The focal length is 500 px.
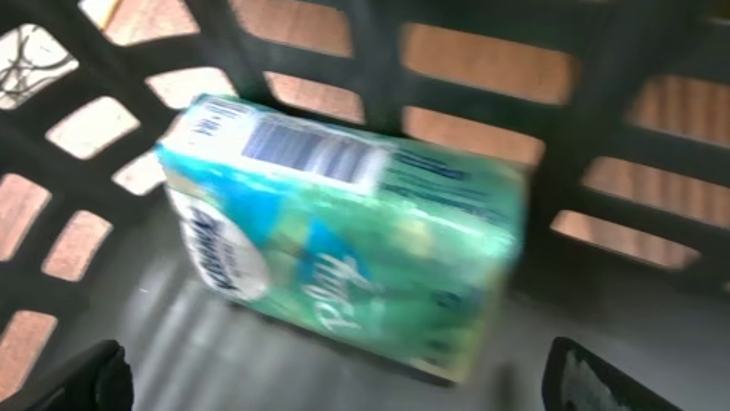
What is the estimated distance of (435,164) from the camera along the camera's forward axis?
3.89 inches

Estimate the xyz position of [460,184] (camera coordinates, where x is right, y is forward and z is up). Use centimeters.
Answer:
(1.8, 9.5, 0.4)

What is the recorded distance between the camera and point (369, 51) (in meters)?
0.087

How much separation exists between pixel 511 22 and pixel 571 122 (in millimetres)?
23

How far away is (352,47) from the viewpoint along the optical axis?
0.286 ft

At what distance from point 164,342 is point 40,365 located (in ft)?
0.103

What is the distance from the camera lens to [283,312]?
0.123 meters

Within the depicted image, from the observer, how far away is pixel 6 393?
0.123 meters

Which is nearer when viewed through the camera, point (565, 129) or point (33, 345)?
point (565, 129)

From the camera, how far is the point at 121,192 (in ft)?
0.438

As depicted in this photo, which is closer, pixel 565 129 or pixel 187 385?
pixel 565 129

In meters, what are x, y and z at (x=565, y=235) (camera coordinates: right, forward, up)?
(0.047, 0.120, -0.007)

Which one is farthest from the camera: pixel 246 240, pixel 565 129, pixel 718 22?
pixel 246 240

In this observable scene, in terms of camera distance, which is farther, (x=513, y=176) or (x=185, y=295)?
(x=185, y=295)

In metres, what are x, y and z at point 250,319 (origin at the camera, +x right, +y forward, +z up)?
(-0.033, 0.142, -0.032)

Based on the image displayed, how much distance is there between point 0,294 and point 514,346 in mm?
126

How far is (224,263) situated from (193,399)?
0.148 feet

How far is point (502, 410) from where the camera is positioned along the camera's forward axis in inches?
4.99

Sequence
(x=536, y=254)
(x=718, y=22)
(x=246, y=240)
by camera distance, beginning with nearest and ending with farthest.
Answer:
(x=718, y=22)
(x=246, y=240)
(x=536, y=254)

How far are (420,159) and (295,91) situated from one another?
0.101ft

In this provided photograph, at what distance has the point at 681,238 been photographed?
0.102m

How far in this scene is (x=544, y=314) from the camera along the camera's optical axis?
0.433ft

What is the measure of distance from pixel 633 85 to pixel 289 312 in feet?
0.285
